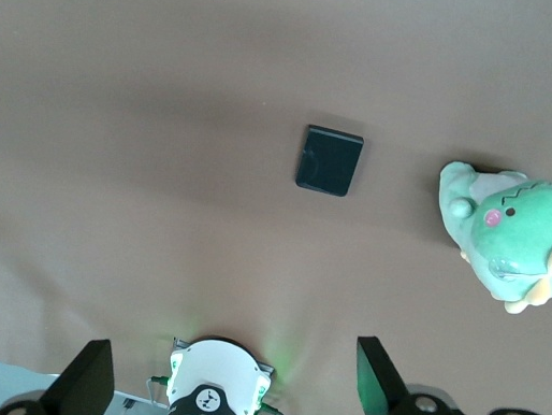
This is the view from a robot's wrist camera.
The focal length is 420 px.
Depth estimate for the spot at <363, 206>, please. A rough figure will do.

In this image, the depth of the spot at <363, 206> is roughly 58 centimeters.

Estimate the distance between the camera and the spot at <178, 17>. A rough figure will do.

The distance between the camera and the spot at <178, 17> comes out to 49 centimeters.

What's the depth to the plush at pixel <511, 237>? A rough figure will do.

The range from the camera to the plush at pixel <511, 237> is 39 centimeters.

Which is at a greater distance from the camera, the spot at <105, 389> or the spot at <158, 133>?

Between the spot at <105, 389> and the spot at <158, 133>, the one lying at greater depth is the spot at <158, 133>.

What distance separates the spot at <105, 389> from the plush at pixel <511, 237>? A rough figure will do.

Straight-line distance, the spot at <105, 389> to the plush at pixel <511, 237>: 37 centimeters.

